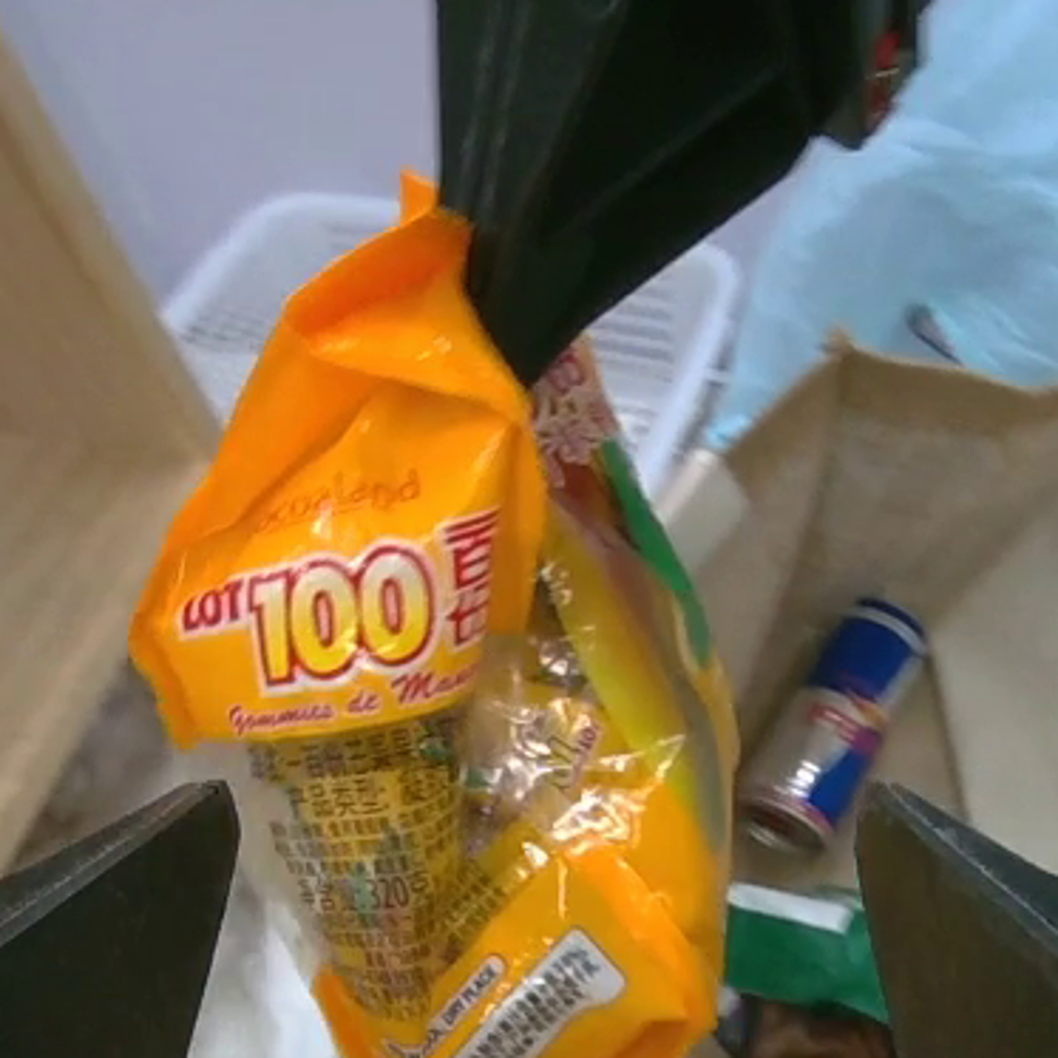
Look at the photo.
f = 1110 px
> width of the red-blue drink can at pixel [804, 778]?
1) 50 millimeters 2) 104 millimeters
1
> Next: overall length of the red-blue drink can at pixel [804, 778].
1) 30 millimeters 2) 65 millimeters 3) 141 millimeters 4) 14 millimeters
3
> closer to camera: the red-blue drink can at pixel [804, 778] or the snack packet at pixel [426, 628]?
1) the snack packet 2) the red-blue drink can
1
